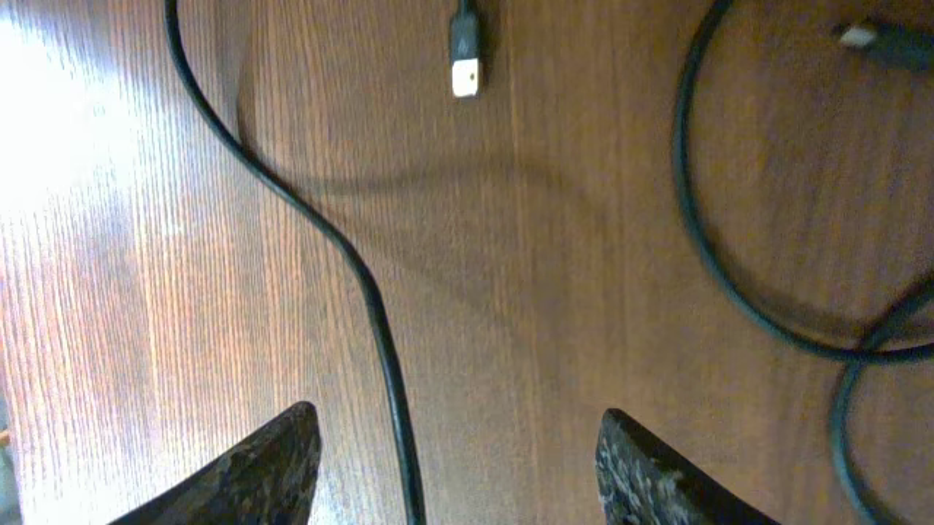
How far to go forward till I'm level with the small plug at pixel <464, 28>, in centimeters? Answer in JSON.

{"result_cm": 14.8}

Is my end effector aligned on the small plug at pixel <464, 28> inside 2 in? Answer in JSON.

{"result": false}

